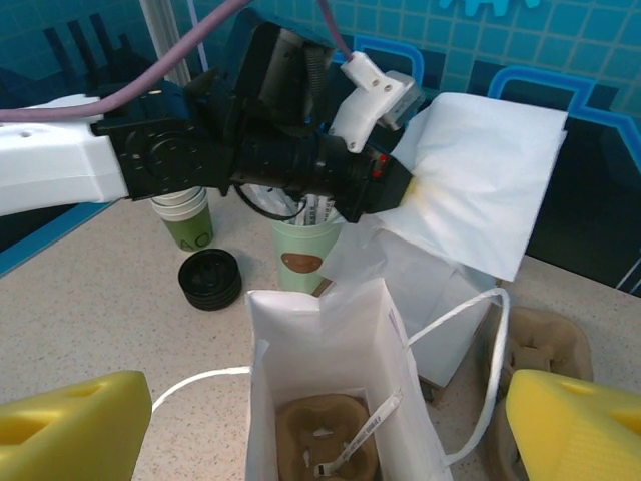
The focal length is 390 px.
<question>Measure how far the black lids near (211, 280) and the bag near (321, 342) are from each other. Measure in centimetres.</question>
<answer>30.7</answer>
<question>I need to know which of the stick cup near (305, 252) and the bag near (321, 342) is farther from the camera.</question>
<answer>stick cup</answer>
<question>Quick one: the black lids near (211, 280) nearer the lens than the pulp carrier near (321, 441)? Reply YES or NO.</question>
<answer>NO</answer>
<question>depth check: the spot at pixel (478, 337) vs the spot at pixel (246, 127), which is farther</question>
<answer>spot at pixel (478, 337)</answer>
<question>Which is the more faraway one, the spot at pixel (324, 303) or the spot at pixel (479, 108)?</question>
<answer>spot at pixel (479, 108)</answer>
